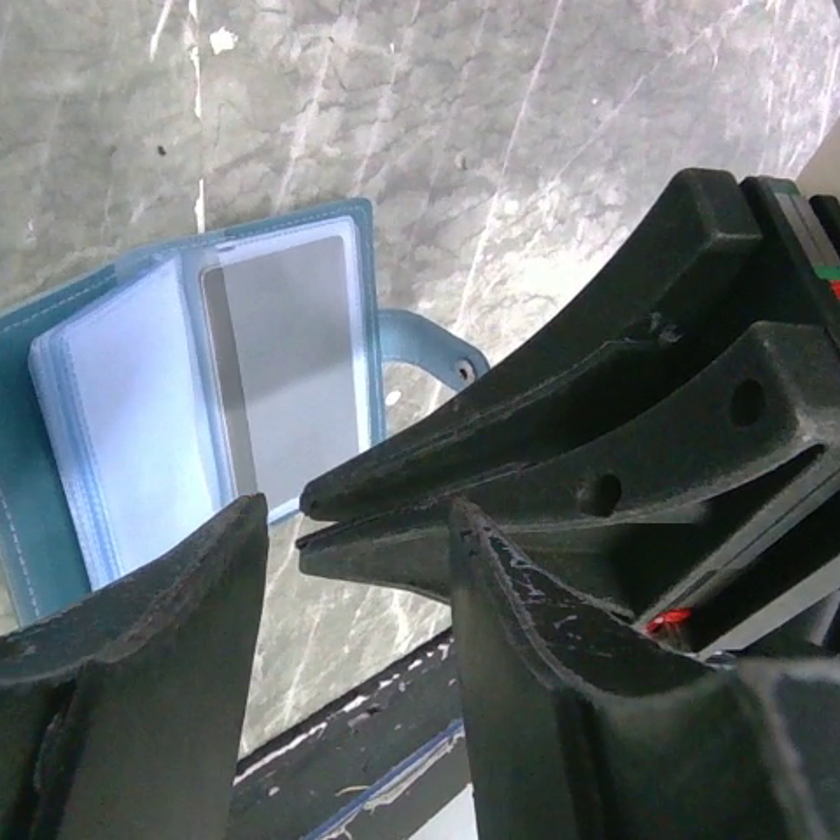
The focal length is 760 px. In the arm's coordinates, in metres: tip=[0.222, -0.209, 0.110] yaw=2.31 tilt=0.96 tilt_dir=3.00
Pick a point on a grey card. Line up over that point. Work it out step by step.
Grey card: at (286, 361)
Where the gripper would land: (162, 429)
Gap right in the image ≈ 0.056 m
Gap up in the image ≈ 0.005 m
Image right, in the arm's axes = (cos(yaw), sin(yaw)) = (cos(2.31), sin(2.31)) = (-0.674, 0.739)
Image up, in the arm's axes = (-sin(yaw), cos(yaw)) = (-0.739, -0.674)
Move = gap right * image right + gap up * image up = 0.056 * (-0.674, 0.739) + 0.005 * (-0.739, -0.674) = (-0.041, 0.038) m
Target = tip + move = (0.222, -0.209) + (-0.041, 0.038) = (0.181, -0.171) m
Distance to move = sqrt((-0.041)^2 + 0.038^2) = 0.056 m
Already lined up (within 0.02 m)? 0.056 >= 0.02, so no
